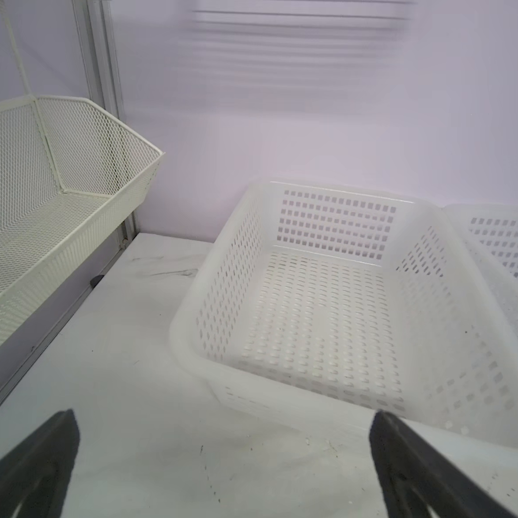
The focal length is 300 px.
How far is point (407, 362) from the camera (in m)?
0.330
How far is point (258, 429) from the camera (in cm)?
28.1
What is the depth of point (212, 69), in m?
0.414
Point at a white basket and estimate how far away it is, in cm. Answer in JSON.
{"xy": [338, 317], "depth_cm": 38.2}
